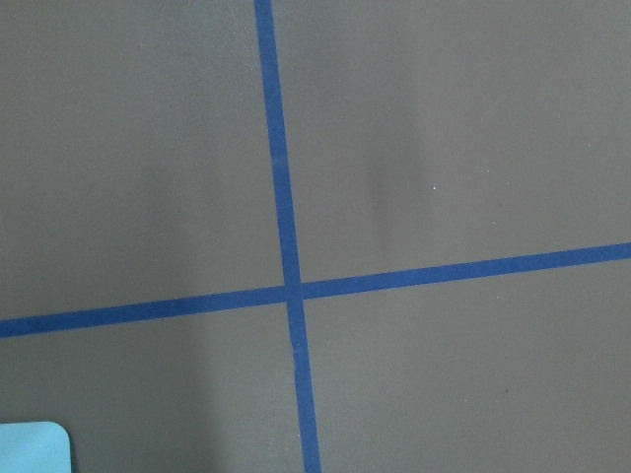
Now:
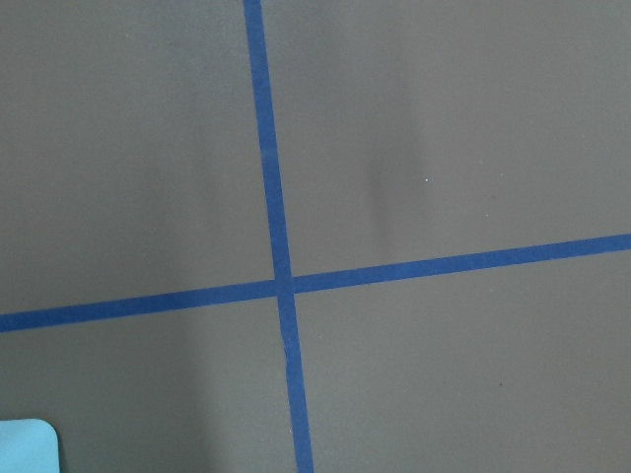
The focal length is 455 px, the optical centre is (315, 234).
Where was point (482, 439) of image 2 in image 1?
[488, 444]
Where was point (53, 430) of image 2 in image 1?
[65, 432]
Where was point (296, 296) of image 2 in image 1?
[305, 302]
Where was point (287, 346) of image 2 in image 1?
[296, 351]
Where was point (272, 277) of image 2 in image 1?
[282, 283]
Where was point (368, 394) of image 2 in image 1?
[375, 399]
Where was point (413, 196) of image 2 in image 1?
[421, 204]
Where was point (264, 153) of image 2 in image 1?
[275, 161]
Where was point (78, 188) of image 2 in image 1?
[92, 195]
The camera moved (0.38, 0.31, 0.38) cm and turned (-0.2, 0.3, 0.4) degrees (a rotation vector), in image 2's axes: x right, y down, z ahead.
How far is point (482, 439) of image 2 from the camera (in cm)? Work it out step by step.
Match in image 1: (488, 444)
Lens distortion: small
Without the rotation = (488, 444) rotated by (0.2, -0.3, -0.4) degrees = (486, 440)
Parallax in x = 486 − 482 = 4 px, too small to triangulate
Depth ≈ 28.4 cm
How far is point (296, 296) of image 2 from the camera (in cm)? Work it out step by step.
Match in image 1: (305, 302)
Lens distortion: small
Without the rotation = (305, 302) rotated by (0.2, -0.3, -0.4) degrees = (303, 300)
Parallax in x = 303 − 296 = 7 px, too small to triangulate
Depth ≈ 27.0 cm
